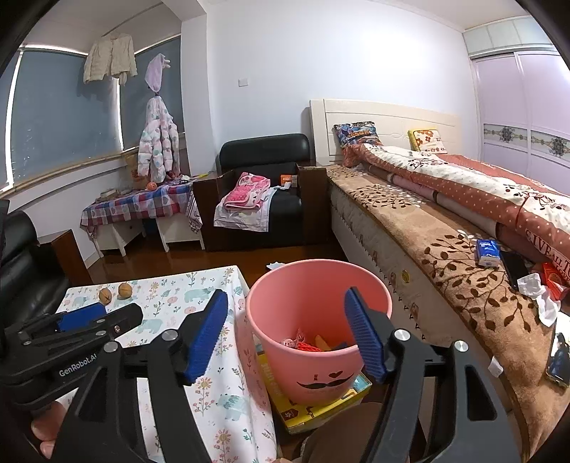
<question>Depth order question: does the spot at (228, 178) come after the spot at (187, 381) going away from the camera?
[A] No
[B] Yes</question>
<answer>B</answer>
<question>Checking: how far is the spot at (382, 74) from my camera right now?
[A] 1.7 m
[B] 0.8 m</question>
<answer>A</answer>
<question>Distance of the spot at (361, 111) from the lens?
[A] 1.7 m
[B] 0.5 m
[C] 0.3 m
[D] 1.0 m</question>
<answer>A</answer>
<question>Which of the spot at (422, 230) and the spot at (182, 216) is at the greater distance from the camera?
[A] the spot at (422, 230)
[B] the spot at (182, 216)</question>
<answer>B</answer>
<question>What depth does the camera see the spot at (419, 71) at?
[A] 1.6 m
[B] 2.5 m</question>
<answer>A</answer>
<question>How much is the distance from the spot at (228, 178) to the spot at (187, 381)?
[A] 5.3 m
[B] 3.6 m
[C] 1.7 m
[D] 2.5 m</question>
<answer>C</answer>
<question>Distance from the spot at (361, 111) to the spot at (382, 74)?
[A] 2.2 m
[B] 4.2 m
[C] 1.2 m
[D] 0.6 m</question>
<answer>D</answer>
